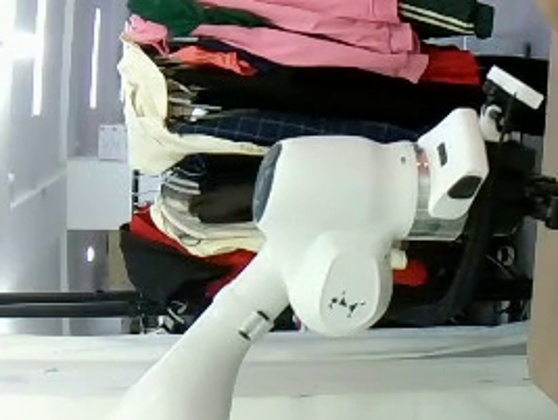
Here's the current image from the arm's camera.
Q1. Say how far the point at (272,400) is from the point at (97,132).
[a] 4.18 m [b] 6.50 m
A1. [a]

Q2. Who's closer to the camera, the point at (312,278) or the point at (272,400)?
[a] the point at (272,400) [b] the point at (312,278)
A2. [b]

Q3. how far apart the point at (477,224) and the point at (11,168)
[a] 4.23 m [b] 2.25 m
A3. [a]

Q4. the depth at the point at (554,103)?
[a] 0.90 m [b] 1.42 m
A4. [a]

